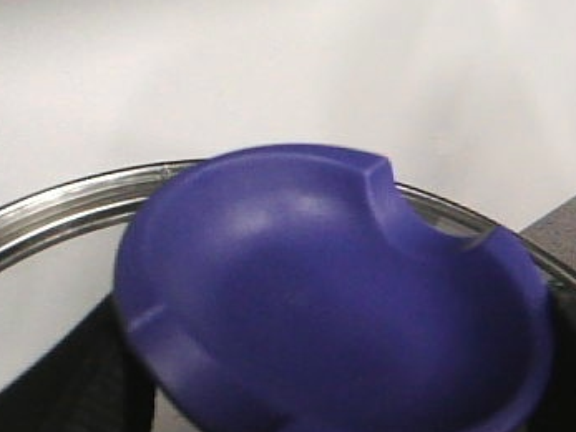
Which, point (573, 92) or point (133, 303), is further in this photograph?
point (573, 92)

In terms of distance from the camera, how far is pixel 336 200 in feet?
0.434

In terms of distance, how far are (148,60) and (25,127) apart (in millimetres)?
54

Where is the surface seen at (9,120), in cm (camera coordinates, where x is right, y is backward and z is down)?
(-9.8, -29.7, -3.4)

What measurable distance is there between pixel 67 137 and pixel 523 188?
14.24 inches

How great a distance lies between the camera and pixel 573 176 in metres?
0.620

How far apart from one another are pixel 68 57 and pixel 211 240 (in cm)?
19.9

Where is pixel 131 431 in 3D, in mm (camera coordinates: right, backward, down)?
(-19, -109, 26)

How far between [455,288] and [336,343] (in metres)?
0.020

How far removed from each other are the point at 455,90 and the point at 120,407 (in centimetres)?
40.0

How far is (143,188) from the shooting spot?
173 millimetres

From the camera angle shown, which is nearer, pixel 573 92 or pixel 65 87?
pixel 65 87

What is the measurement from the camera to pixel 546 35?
1.682ft

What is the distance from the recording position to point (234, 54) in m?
0.352

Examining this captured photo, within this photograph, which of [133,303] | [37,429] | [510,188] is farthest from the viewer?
[510,188]

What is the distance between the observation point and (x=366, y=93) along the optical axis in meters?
0.421

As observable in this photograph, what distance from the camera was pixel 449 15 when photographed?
1.443 ft

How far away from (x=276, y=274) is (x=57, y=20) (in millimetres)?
202

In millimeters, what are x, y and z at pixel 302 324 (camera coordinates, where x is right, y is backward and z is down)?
(2, -120, 15)

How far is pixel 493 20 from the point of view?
1.537ft

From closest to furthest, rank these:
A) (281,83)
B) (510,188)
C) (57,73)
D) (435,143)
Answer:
(57,73)
(281,83)
(435,143)
(510,188)

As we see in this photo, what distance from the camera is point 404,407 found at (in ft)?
0.365
